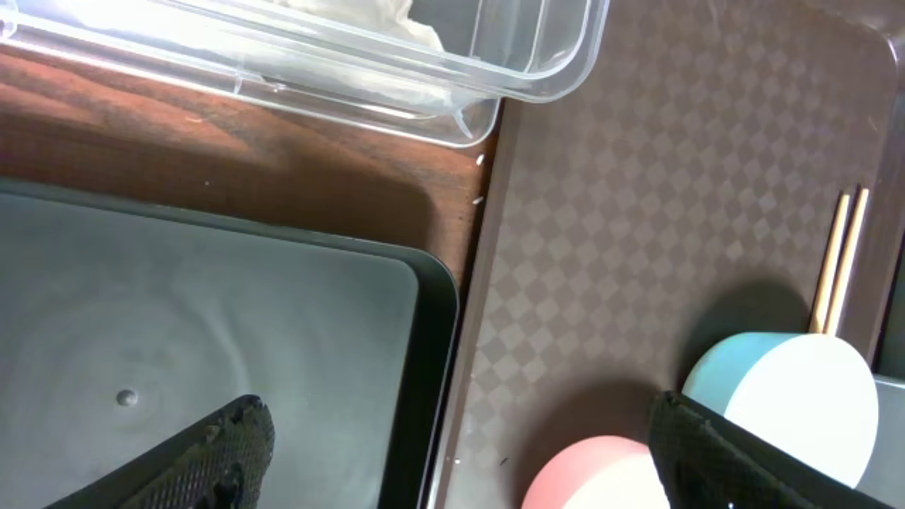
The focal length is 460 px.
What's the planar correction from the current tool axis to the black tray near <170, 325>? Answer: left by 13.0 centimetres, then down by 4.9 centimetres
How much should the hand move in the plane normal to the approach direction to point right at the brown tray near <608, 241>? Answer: right by 8.9 centimetres, then down by 3.7 centimetres
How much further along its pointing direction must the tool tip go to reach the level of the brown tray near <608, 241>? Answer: about 17.2 centimetres
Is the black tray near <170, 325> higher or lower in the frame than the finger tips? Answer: higher
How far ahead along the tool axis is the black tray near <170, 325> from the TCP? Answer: about 10.2 centimetres
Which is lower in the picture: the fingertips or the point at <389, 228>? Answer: the fingertips
